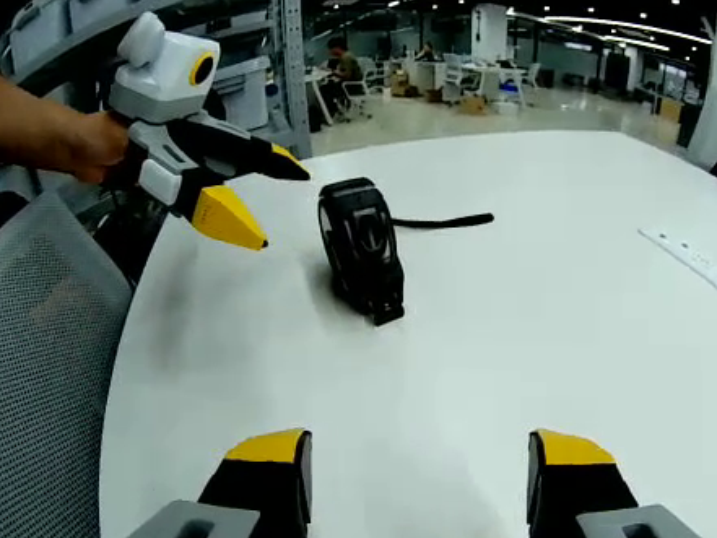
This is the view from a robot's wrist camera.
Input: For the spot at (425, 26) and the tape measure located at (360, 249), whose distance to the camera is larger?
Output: The spot at (425, 26).
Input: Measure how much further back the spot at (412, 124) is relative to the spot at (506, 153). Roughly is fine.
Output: 9 ft.
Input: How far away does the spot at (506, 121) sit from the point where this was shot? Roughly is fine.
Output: 11 ft.
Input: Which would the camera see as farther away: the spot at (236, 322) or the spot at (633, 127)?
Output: The spot at (633, 127).
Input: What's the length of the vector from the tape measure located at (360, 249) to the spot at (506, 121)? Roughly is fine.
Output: 13 ft.
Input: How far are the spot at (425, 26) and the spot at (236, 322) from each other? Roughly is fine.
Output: 21 ft.
